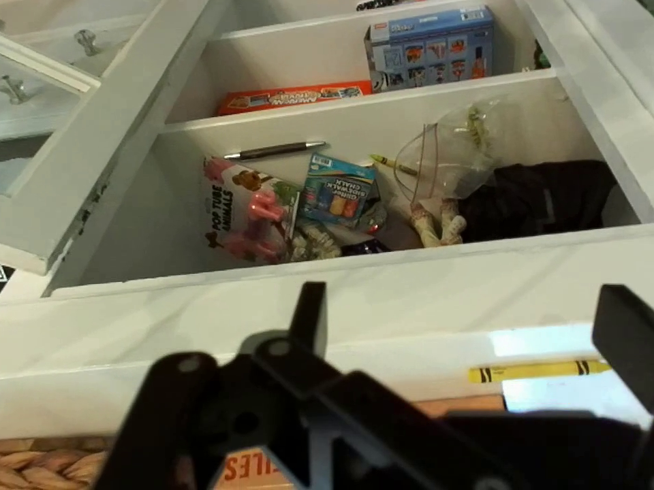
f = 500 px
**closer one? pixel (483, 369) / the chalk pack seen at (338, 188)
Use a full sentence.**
Checking pixel (483, 369) against the chalk pack seen at (338, 188), the one with less depth is pixel (483, 369).

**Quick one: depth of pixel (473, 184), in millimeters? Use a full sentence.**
The distance from the camera to pixel (473, 184) is 592 millimeters.

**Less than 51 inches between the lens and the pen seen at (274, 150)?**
yes

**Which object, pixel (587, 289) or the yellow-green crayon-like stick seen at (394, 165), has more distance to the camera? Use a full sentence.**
Of pixel (587, 289) and the yellow-green crayon-like stick seen at (394, 165), the more remote from the camera is the yellow-green crayon-like stick seen at (394, 165).

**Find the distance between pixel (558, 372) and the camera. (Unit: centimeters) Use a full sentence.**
Looking through the camera, pixel (558, 372) is about 30.4 centimeters away.

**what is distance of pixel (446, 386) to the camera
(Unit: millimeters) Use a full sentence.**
Along the camera's viewing axis, pixel (446, 386) is 331 millimeters out.

